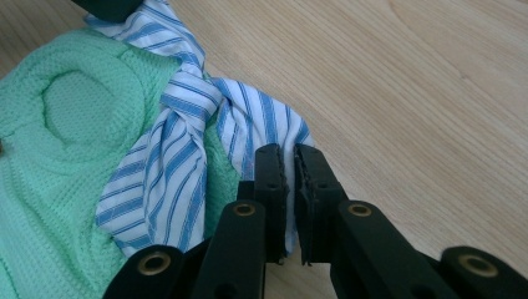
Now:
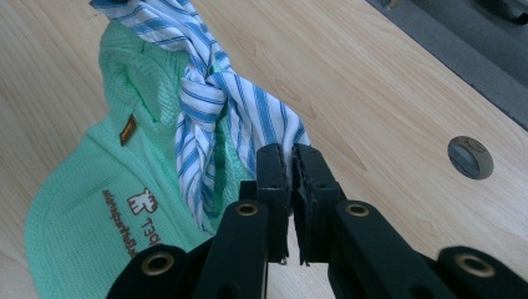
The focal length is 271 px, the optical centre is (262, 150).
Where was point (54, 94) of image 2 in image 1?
out of view
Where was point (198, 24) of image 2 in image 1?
moved
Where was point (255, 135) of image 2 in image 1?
moved
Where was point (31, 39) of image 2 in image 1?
out of view
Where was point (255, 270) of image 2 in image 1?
on the gripper
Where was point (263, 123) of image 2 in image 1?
moved
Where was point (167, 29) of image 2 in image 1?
moved
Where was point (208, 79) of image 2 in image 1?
moved
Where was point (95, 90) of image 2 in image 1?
out of view
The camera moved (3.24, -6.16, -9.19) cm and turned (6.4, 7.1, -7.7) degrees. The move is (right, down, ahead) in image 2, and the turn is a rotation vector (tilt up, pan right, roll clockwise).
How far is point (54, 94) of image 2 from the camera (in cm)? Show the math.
Match in image 1: out of view, so can't triangulate
Estimated depth ≈ 25.7 cm
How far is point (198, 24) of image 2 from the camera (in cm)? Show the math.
Match in image 1: it moved, so can't triangulate
Estimated depth ≈ 10.3 cm
